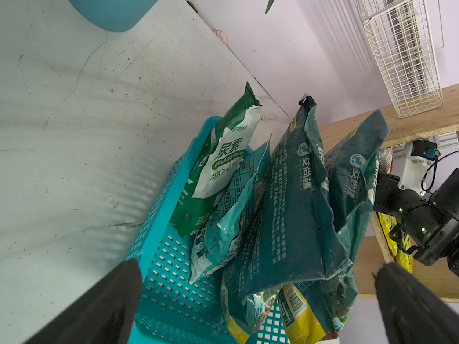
Along the tool axis, the green fertilizer bag @ (220, 156) sits beyond the tool tip by 18.9 cm.
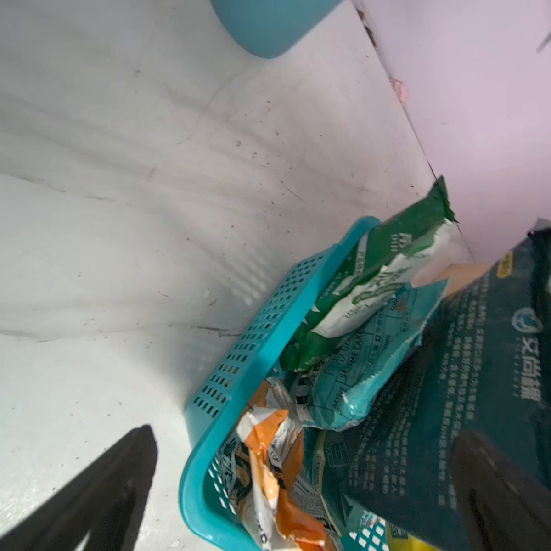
Along the tool axis, the green fertilizer bag @ (387, 265) sits beyond the tool tip by 10.8 cm.
